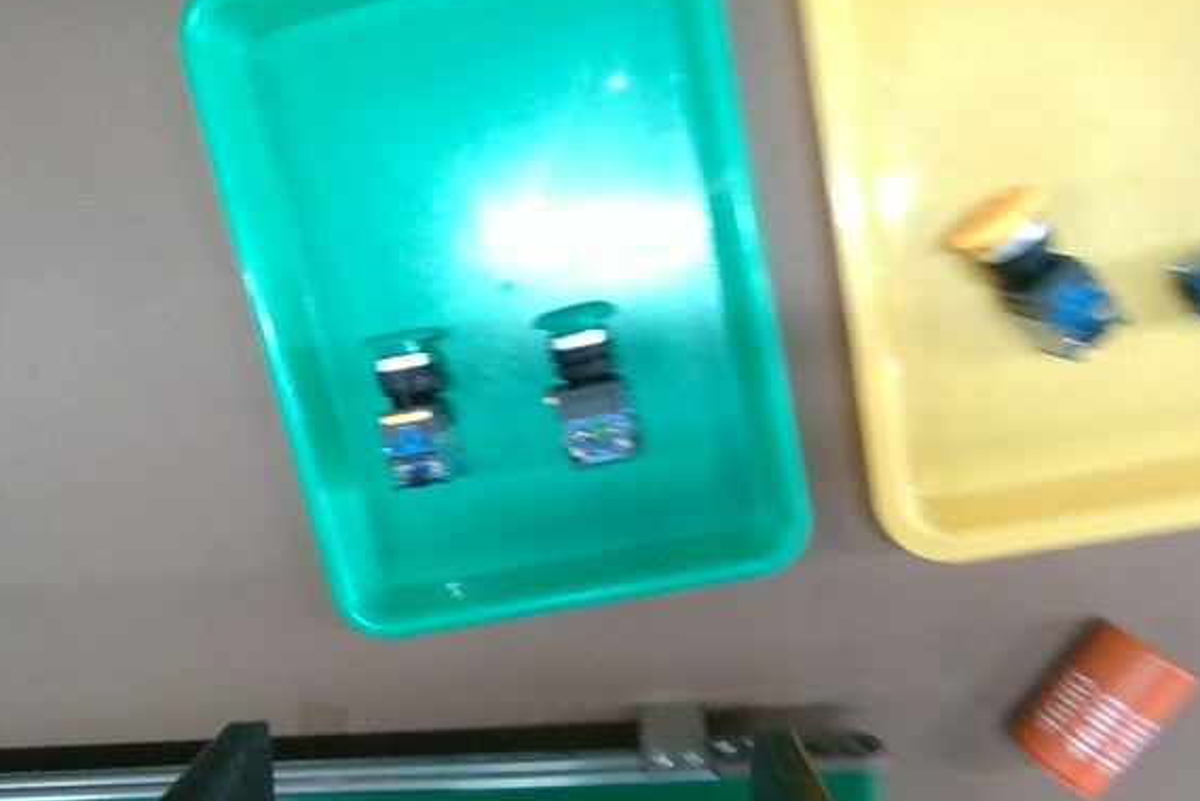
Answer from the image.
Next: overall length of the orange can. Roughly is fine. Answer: roughly 8 cm
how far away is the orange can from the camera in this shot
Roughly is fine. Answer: roughly 40 cm
